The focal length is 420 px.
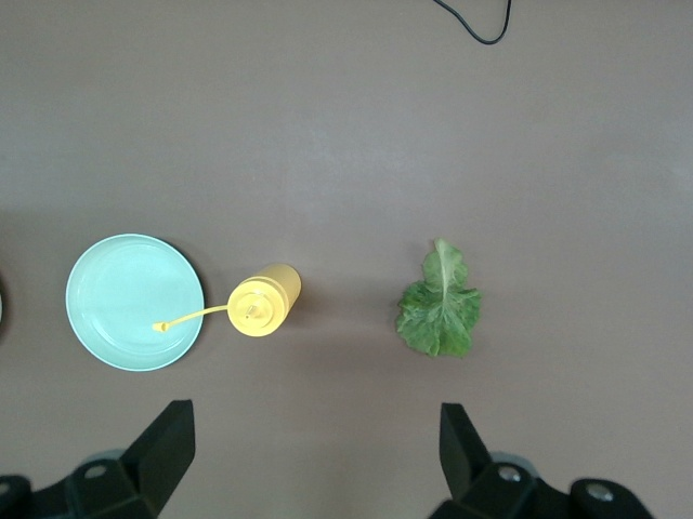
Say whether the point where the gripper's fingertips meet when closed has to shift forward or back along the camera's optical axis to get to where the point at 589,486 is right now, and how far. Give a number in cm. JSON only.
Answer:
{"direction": "back", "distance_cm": 6.5}

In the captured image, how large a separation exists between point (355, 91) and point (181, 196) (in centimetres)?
28.8

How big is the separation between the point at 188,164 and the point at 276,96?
0.157 meters

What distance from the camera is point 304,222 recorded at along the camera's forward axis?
1.964 feet

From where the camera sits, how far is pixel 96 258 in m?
0.595

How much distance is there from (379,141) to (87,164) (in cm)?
42.0

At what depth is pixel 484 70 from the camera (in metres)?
0.572

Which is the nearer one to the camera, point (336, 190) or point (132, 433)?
point (336, 190)

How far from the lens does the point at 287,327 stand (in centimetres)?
61.6

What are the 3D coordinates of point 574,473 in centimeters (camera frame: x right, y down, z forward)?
(34.3, 32.3, 63.1)

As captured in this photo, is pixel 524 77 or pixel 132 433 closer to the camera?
pixel 524 77

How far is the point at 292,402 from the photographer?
62.8cm

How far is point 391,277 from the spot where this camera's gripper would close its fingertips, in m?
0.449

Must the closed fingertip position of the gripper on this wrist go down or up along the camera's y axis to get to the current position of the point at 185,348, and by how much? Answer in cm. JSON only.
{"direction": "down", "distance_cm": 6.6}

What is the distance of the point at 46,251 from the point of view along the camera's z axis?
61.1 cm

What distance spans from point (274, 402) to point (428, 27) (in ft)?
1.901

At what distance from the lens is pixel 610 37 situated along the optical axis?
0.564m

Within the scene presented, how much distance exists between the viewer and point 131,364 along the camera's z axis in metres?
0.605

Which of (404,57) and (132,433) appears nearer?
(404,57)

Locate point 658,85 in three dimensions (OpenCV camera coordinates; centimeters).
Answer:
(42.4, -24.1, 56.9)

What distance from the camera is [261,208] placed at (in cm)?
59.8

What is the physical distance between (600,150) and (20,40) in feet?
2.699

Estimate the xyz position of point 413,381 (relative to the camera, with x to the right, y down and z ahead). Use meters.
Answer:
(0.095, 0.178, 0.621)

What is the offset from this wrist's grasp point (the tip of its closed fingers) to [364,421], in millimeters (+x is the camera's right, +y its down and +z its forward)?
(34, 181, 465)

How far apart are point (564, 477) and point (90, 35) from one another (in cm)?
94.5
